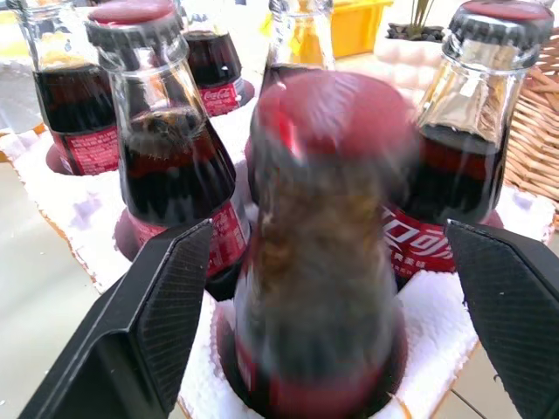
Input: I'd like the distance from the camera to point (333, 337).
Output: about 0.093 m
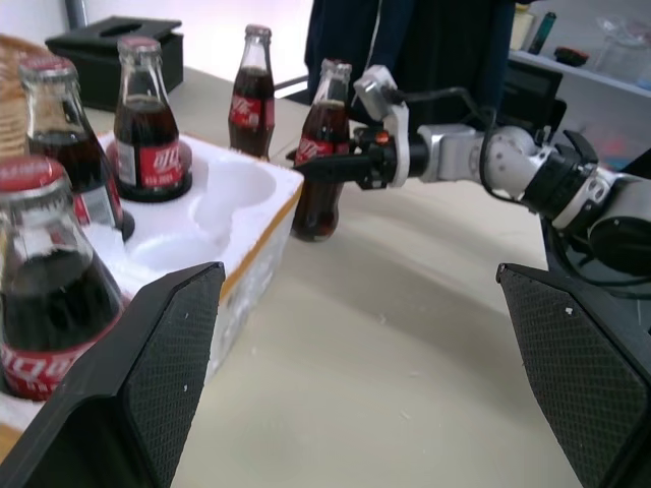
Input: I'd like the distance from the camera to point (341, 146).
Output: about 0.395 m
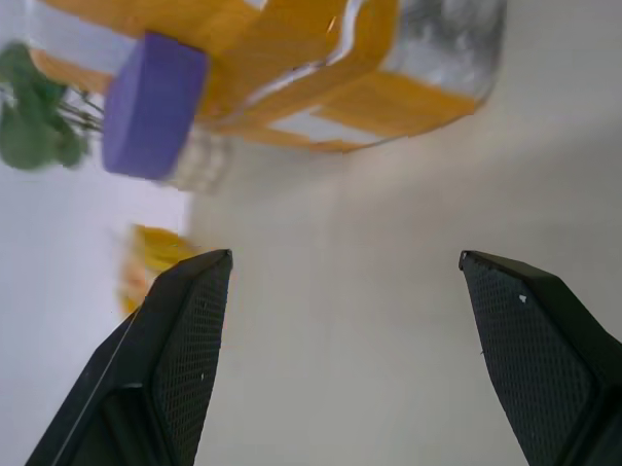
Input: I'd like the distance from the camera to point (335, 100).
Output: about 0.192 m
